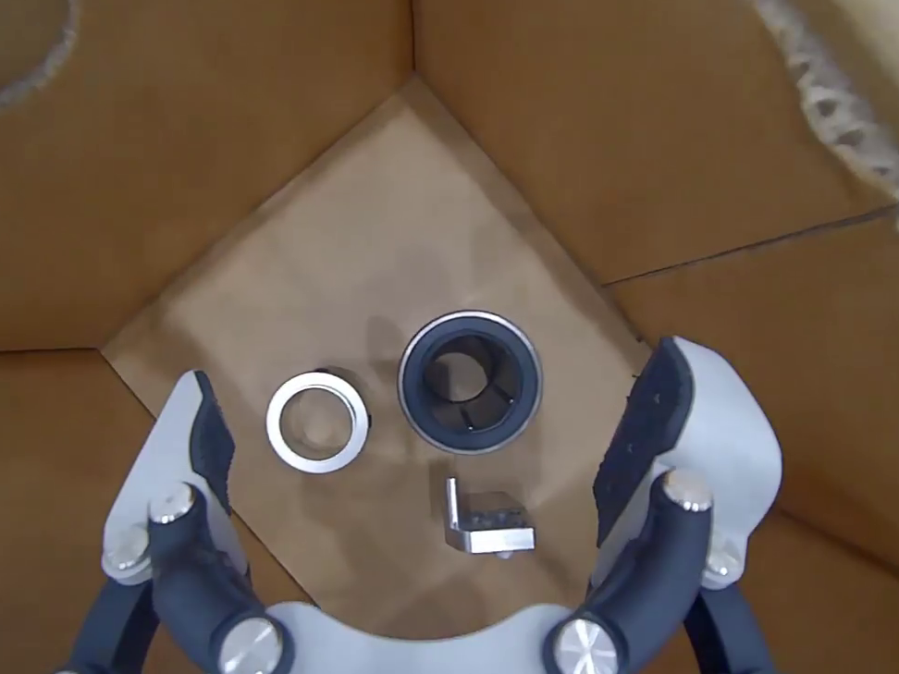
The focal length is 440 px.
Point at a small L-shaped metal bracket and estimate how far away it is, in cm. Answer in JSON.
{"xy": [486, 520], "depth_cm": 21.1}
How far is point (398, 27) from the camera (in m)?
0.17
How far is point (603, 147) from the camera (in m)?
0.13
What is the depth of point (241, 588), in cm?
6.9
